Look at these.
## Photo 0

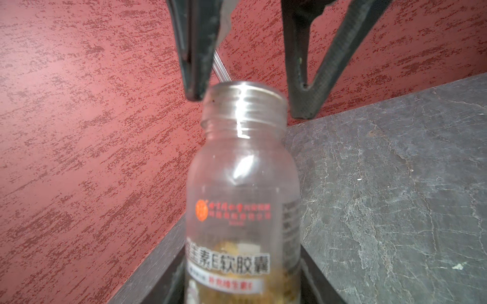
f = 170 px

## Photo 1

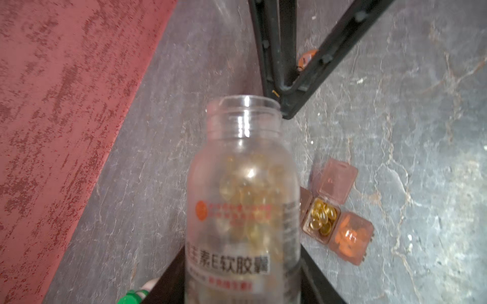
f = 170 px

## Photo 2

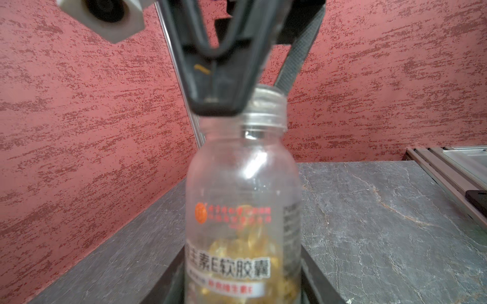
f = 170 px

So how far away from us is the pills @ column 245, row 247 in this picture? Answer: Maybe 5.4cm.
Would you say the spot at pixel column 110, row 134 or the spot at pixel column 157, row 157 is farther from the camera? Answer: The spot at pixel column 157, row 157 is farther.
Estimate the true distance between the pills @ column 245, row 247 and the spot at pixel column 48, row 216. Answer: Roughly 51.8cm in a straight line.
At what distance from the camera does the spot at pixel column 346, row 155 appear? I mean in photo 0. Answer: Close to 34.3cm.
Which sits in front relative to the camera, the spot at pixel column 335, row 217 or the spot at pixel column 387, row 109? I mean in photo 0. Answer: That would be the spot at pixel column 335, row 217.
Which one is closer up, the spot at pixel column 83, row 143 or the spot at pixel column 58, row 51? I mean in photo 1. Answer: It's the spot at pixel column 58, row 51.
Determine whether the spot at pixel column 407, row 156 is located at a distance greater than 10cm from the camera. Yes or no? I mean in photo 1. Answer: Yes.
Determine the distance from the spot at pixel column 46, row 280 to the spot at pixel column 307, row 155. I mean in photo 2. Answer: approx 74.1cm
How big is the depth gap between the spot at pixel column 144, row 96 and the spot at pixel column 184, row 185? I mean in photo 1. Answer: by 15.0cm
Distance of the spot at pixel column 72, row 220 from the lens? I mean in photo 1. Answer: It's about 44.1cm away.
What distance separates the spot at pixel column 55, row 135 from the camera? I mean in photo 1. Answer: The spot at pixel column 55, row 135 sits about 38.0cm away.
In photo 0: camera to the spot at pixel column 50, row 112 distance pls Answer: Close to 36.3cm.
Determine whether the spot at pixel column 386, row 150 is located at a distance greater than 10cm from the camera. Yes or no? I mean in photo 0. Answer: Yes.
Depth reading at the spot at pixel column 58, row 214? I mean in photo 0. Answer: It's about 35.6cm away.
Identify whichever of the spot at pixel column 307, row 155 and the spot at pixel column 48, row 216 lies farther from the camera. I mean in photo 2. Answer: The spot at pixel column 307, row 155, it's more distant.
